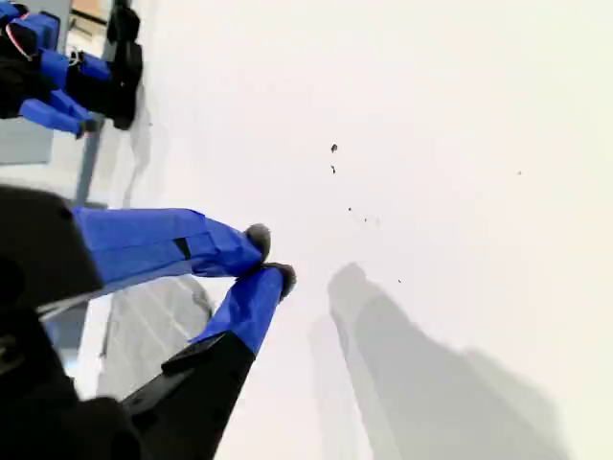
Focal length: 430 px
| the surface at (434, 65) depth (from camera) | 13cm |
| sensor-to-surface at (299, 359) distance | 18cm |
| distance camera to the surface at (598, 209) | 9cm |
